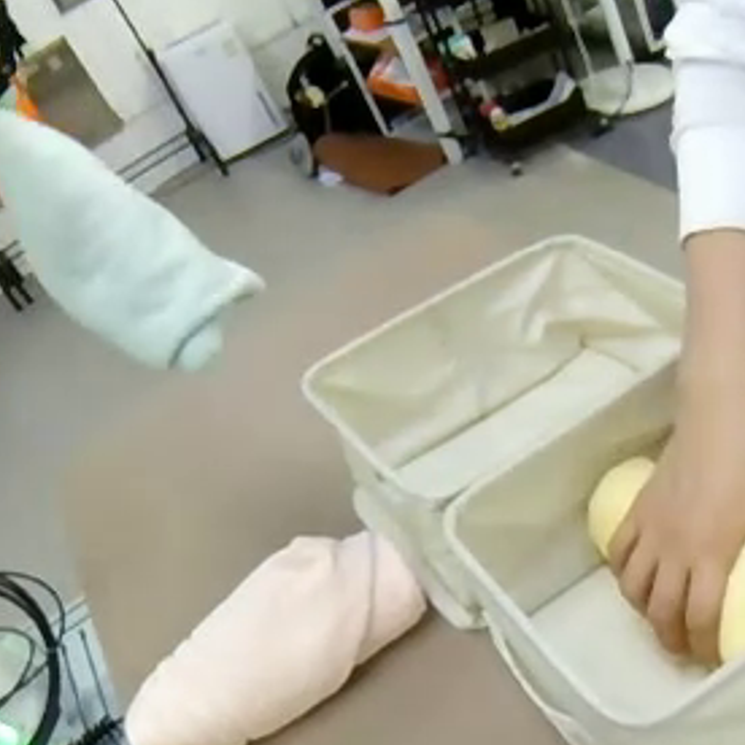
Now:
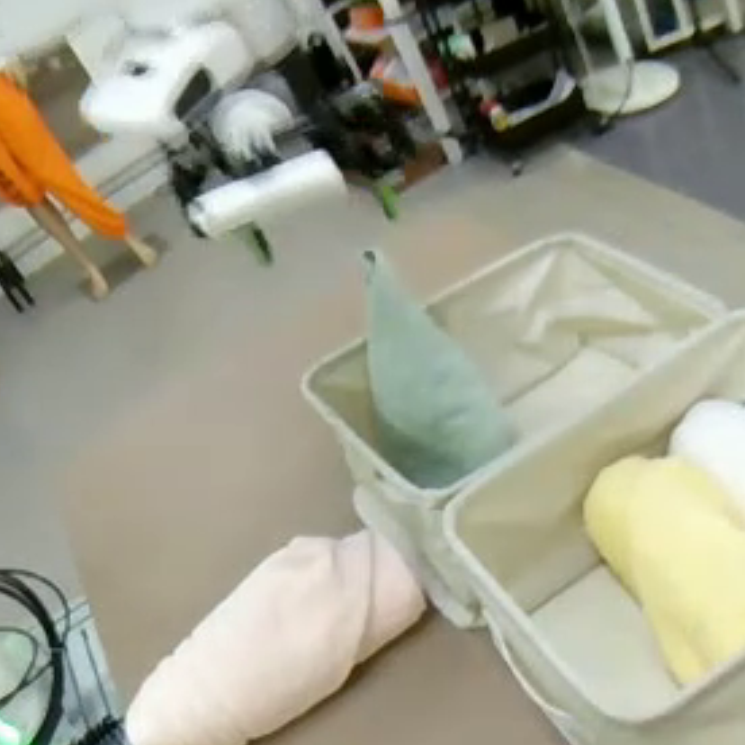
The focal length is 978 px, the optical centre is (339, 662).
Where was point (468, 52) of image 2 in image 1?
[468, 53]
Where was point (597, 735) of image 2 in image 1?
[599, 738]
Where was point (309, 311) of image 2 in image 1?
[309, 312]
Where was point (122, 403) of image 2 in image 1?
[121, 403]
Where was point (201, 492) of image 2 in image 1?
[200, 493]
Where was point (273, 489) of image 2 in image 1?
[273, 491]
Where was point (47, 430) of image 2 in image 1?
[45, 430]
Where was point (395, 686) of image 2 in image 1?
[395, 689]
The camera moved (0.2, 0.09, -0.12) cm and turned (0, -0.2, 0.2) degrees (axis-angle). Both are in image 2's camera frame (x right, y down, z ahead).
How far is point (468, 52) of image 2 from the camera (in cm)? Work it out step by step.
Same point in image 1: (468, 53)
Lens distortion: too large to triangulate
Depth by eye ≈ 271.9 cm
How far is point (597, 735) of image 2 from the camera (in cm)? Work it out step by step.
Same point in image 1: (599, 738)
Lens distortion: small
Corrected for the turn = (599, 738) rotated by (0, 0.2, -0.2) degrees = (603, 737)
Parallax in x = 603 - 597 = 6 px, too small to triangulate
Depth by eye ≈ 51.7 cm
